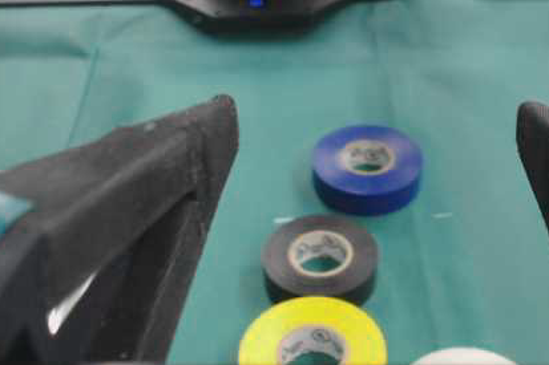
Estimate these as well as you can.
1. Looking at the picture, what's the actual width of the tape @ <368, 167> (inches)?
~2.8in
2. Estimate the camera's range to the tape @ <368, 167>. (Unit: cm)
~59.1cm
